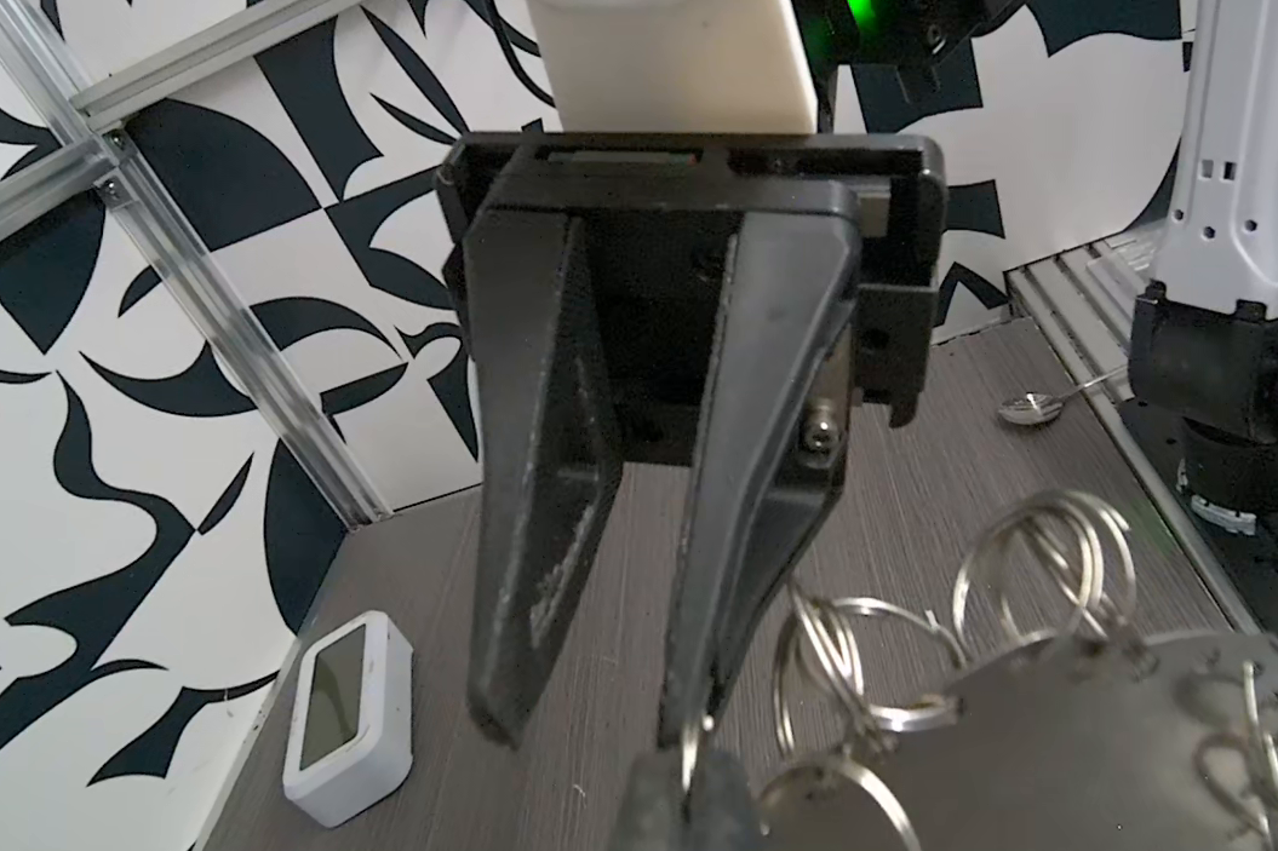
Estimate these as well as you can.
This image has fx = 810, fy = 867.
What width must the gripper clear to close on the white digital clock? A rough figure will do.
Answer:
9 cm
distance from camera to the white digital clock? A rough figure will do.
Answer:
60 cm
